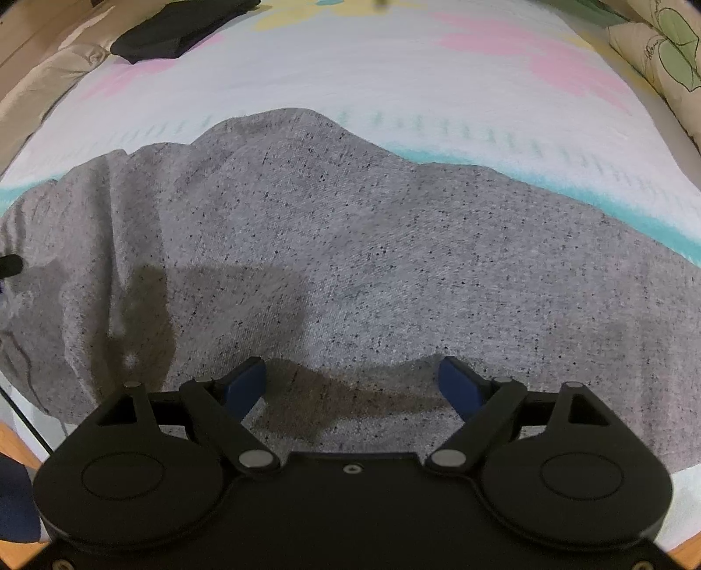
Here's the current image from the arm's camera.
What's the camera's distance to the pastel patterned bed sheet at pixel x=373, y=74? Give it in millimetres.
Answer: 286 mm.
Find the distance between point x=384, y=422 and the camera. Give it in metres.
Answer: 0.133 m.
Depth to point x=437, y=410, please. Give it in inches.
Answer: 5.2 in.
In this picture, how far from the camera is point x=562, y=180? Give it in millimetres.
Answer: 220 mm.
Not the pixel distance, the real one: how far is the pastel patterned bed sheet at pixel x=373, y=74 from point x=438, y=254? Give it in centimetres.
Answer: 25.0 cm.
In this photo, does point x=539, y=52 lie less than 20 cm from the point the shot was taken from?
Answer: No.
